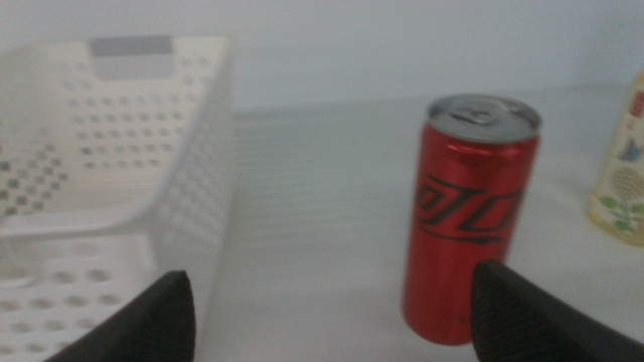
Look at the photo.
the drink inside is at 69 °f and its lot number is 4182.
Not the length, the width: how wide is the red can at pixel (470, 217) in inches? Tell me briefly.
Around 2.1 inches across.
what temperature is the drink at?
the drink is at 69 °f.
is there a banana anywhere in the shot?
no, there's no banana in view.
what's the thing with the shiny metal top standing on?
the red can is standing on a pale, whitish surface.
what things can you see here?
a white basket with holes, a red can, a cream container with a plant design, and dark gripper tips
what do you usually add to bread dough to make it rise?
yeast
